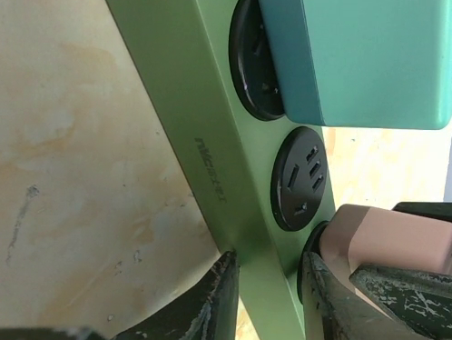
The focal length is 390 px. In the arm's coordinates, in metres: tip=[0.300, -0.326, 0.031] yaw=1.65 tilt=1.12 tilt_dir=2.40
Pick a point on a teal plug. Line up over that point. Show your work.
Teal plug: pixel (368, 46)
Going straight down, the gripper lands at: (269, 261)
Gap right in the image ≈ -0.027 m (as if seen from straight overhead; perspective puts the point's pixel right of the landing spot)
Gap up in the image ≈ 0.067 m
Image right, in the arm's axes = (cos(yaw), sin(yaw)) = (cos(1.65), sin(1.65)) = (-0.079, 0.997)
Image up, in the arm's axes = (-sin(yaw), cos(yaw)) = (-0.997, -0.079)
Move = gap right × image right + gap up × image up = -0.027 × (-0.079, 0.997) + 0.067 × (-0.997, -0.079) = (-0.065, -0.032) m
Target = tip + move = (0.300, -0.326) + (-0.065, -0.032) = (0.235, -0.358) m
Distance to move = √((-0.065)² + (-0.032)²) = 0.072 m
Lined up already (within 0.02 m)? 0.072 ≥ 0.02, so no
